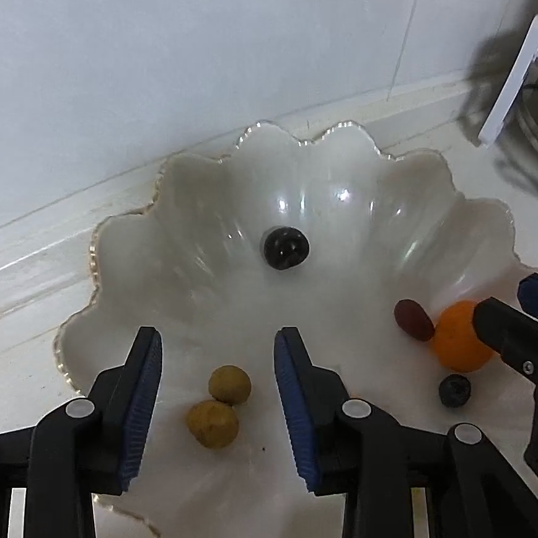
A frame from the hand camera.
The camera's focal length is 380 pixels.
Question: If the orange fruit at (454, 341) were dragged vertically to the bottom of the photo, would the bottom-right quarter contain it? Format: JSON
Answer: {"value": "yes"}

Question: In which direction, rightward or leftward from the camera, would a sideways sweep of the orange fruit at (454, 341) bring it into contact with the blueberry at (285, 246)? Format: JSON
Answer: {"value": "leftward"}

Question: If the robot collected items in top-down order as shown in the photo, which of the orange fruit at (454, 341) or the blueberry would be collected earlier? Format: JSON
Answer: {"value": "the blueberry"}

